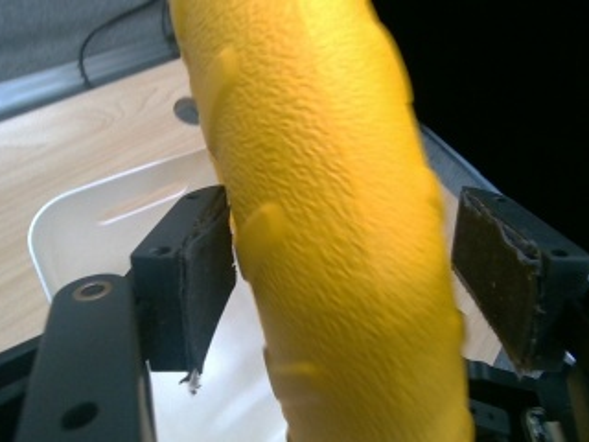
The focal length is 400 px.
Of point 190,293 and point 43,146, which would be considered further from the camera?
point 43,146

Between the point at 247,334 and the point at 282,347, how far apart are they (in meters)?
0.35

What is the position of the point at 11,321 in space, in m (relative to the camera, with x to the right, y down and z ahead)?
(-0.249, 0.089, 0.367)

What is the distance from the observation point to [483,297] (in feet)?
0.31

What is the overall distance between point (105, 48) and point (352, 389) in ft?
5.25

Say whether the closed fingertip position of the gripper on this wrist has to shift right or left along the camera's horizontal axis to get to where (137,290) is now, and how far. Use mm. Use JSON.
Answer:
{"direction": "left", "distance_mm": 40}

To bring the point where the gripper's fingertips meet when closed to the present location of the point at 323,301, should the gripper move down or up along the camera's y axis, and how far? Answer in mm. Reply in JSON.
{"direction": "down", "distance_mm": 20}

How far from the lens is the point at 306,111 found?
0.264ft

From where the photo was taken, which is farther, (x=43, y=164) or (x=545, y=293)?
(x=43, y=164)

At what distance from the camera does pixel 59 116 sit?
47.7 centimetres

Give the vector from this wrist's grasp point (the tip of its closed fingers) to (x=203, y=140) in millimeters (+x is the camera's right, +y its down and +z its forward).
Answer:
(-128, -99, 418)

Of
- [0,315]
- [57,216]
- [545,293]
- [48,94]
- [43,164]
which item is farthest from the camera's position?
[48,94]

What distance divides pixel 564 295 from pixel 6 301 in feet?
1.43

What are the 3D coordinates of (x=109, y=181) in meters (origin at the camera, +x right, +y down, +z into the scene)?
(-0.133, -0.029, 0.296)

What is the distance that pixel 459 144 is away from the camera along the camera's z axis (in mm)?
1496

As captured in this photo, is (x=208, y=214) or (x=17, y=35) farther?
(x=17, y=35)

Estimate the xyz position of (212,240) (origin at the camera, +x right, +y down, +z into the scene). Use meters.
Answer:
(-0.018, 0.004, 0.088)

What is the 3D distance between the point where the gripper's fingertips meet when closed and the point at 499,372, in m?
0.13

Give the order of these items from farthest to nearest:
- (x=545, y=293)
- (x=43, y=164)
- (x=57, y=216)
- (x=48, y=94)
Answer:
(x=48, y=94) > (x=43, y=164) > (x=57, y=216) > (x=545, y=293)

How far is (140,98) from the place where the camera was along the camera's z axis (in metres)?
0.53

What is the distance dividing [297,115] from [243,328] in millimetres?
372

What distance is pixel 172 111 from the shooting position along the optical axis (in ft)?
1.75

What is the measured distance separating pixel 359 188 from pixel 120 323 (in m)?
0.05

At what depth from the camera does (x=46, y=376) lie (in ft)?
0.18

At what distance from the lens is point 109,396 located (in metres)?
0.05

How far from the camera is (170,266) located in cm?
7.2

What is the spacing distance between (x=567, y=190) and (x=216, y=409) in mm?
1293
